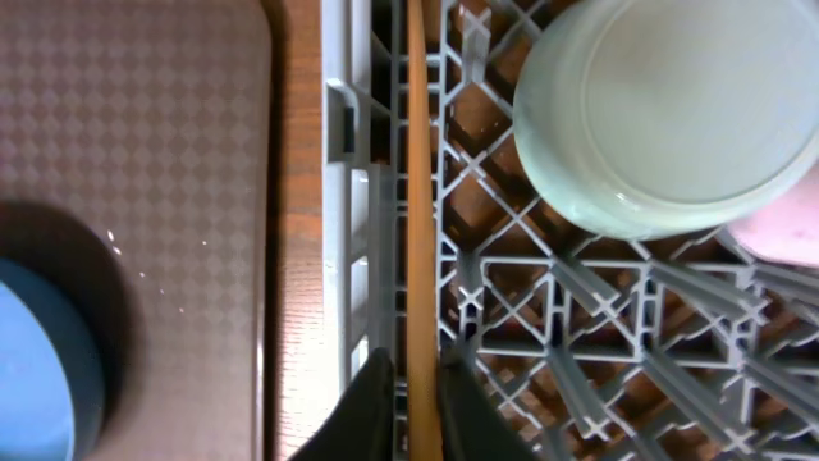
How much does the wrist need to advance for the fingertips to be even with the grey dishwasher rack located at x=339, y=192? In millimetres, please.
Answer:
~85 millimetres
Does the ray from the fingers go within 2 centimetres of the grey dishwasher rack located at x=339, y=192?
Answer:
no
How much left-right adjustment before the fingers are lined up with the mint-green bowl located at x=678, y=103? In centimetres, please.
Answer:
9.6 centimetres to the right
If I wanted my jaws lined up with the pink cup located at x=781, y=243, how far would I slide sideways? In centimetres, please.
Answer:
16.7 centimetres to the right
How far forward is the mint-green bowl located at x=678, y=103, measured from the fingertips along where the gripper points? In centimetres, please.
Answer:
~7.9 centimetres
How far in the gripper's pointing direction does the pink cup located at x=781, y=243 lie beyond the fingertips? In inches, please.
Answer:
~3.7 inches
